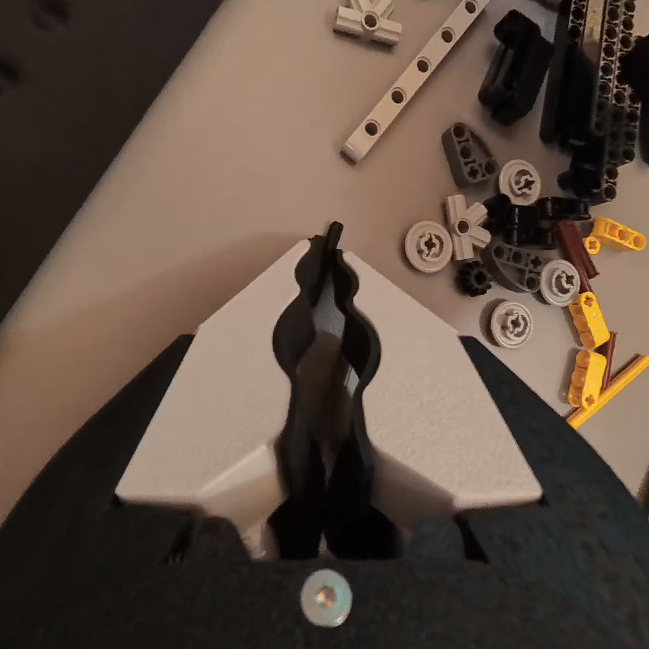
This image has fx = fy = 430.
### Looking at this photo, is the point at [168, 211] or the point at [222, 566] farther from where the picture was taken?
the point at [168, 211]

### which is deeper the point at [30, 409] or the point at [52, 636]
the point at [30, 409]

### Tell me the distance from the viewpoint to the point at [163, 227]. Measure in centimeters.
14.0 centimeters

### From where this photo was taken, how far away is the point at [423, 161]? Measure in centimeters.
16.0 centimeters

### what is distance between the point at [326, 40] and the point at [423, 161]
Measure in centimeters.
5.6 centimeters

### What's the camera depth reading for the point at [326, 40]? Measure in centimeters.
15.0 centimeters

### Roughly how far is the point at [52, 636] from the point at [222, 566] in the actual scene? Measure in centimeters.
1.8 centimeters

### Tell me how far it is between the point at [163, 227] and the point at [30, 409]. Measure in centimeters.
6.7 centimeters

